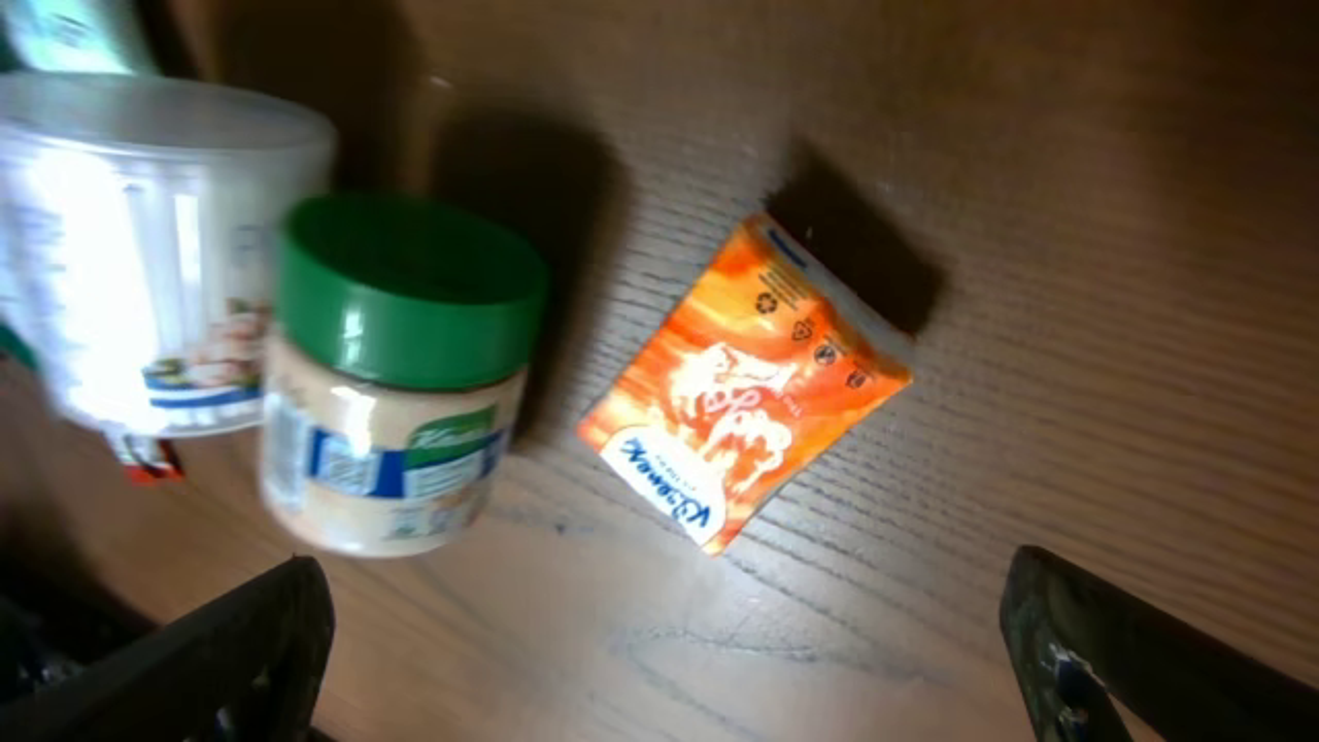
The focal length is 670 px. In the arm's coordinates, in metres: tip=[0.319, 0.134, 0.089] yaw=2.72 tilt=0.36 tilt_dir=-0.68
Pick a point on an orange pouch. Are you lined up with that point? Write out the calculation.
Orange pouch: pixel (763, 372)
Spot straight below the gripper: (755, 431)
Gap right in the picture: about 0.000 m
Gap up in the picture: about 0.014 m
Picture right, in the arm's axes = (cos(yaw), sin(yaw)) = (cos(2.72), sin(2.72)) = (-0.912, 0.409)
Picture up, in the arm's axes = (-sin(yaw), cos(yaw)) = (-0.409, -0.912)
Move = gap right * picture right + gap up * picture up = 0.000 * (-0.912, 0.409) + 0.014 * (-0.409, -0.912) = (-0.006, -0.013) m
Goal = tip + move = (0.319, 0.134) + (-0.006, -0.013) = (0.313, 0.121) m
Distance to move = sqrt((-0.006)^2 + (-0.013)^2) = 0.014 m
Lined up (within 0.02 m)? 0.014 < 0.02, so yes
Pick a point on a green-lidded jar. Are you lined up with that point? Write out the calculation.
Green-lidded jar: pixel (415, 285)
Spot straight below the gripper: (755, 431)
Gap right in the picture: about -0.074 m
Gap up in the picture: about 0.031 m
Picture right, in the arm's axes = (cos(yaw), sin(yaw)) = (cos(2.72), sin(2.72)) = (-0.912, 0.409)
Picture up, in the arm's axes = (-sin(yaw), cos(yaw)) = (-0.409, -0.912)
Move = gap right * picture right + gap up * picture up = -0.074 * (-0.912, 0.409) + 0.031 * (-0.409, -0.912) = (0.055, -0.059) m
Goal = tip + move = (0.319, 0.134) + (0.055, -0.059) = (0.374, 0.075) m
Distance to move = sqrt(0.055^2 + (-0.059)^2) = 0.081 m
Lined up (within 0.02 m)? 0.081 >= 0.02, so no
